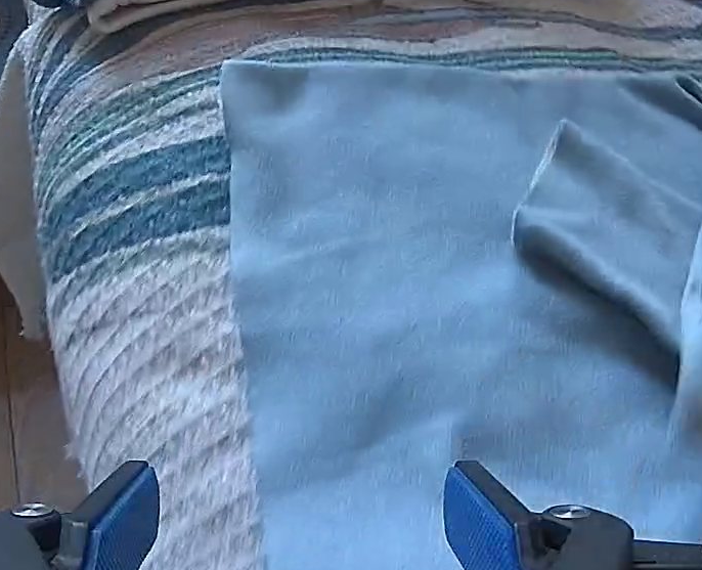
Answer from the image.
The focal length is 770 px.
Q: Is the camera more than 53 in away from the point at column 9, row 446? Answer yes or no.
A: no
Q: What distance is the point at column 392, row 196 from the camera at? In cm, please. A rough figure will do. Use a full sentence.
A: Measured from the camera, the point at column 392, row 196 is 27 cm away.
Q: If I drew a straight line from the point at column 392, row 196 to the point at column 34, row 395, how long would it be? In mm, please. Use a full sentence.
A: The segment joining the point at column 392, row 196 and the point at column 34, row 395 has a length of 516 mm.
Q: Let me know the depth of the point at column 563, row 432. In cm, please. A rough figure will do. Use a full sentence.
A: From where the picture was taken, the point at column 563, row 432 is about 22 cm away.
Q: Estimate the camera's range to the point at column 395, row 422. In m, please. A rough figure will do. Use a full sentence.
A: The point at column 395, row 422 lies at roughly 0.22 m from the camera.
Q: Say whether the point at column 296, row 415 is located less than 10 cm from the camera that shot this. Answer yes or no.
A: no
